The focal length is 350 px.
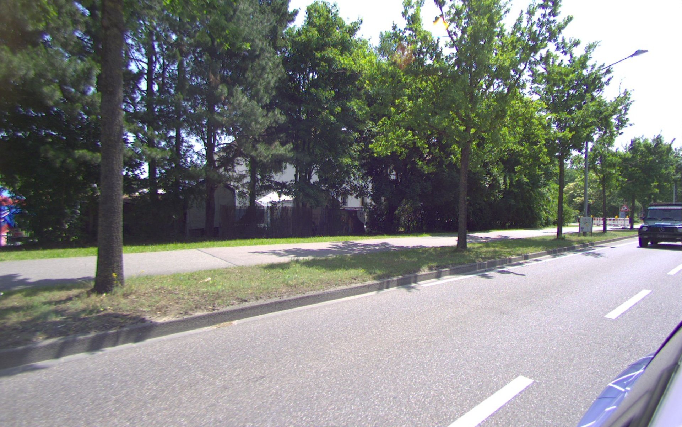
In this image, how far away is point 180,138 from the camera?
18.0m

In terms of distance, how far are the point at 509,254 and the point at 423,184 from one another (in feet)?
32.4

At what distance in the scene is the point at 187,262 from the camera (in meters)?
8.12

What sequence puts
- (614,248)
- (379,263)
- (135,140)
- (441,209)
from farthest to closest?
(441,209) → (614,248) → (135,140) → (379,263)

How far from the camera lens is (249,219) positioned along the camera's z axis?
1998 cm

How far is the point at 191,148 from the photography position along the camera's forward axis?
57.6 ft

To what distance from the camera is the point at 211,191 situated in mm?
19059

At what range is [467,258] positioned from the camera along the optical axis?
961cm

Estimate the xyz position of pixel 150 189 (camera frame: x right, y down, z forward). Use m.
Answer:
(-8.49, -0.89, 16.08)

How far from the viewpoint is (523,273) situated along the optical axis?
8.53m

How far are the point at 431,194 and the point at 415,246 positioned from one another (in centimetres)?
915

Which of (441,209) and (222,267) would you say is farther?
(441,209)

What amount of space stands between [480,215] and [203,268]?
26384 millimetres

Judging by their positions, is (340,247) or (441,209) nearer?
(340,247)

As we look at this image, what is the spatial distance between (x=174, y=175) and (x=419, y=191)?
46.6ft

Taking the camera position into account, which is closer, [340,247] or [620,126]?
[340,247]

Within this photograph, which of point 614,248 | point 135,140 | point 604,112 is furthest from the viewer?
point 604,112

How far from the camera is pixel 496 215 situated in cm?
3161

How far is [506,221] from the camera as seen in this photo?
3874cm

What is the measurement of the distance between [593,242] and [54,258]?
20.3 metres

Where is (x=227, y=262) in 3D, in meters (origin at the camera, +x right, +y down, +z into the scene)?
(-2.58, 1.20, 8.35)

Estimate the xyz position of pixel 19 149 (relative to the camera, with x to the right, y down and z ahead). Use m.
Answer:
(-10.65, -1.94, 11.84)

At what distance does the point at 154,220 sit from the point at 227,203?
18.8ft
